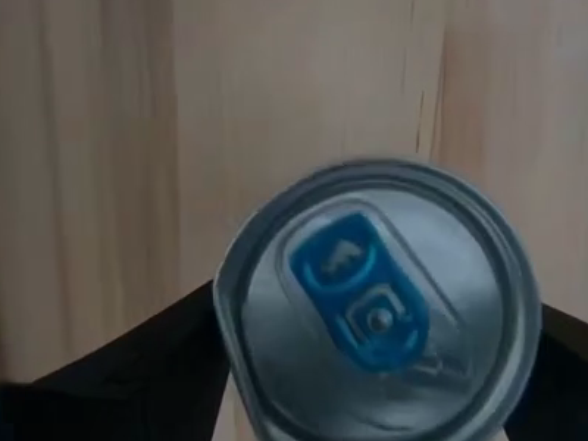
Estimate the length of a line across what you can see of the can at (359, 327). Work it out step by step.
Physical size: about 5.3 cm
Edge pixels: (233, 370), (531, 270)
Size in pixels = sqrt((531 - 233)^2 + (370 - 270)^2) = 314 px
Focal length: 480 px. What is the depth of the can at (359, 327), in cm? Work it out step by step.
Depth = focal length * physical size / size in pixels = 480 * 5.3 / 314 = 8.1 cm
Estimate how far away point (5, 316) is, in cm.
20.2
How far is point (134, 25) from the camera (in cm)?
18.3
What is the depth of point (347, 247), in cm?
7.8
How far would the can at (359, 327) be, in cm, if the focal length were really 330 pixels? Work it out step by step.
Depth = focal length * physical size / size in pixels = 330 * 5.3 / 314 = 5.6 cm
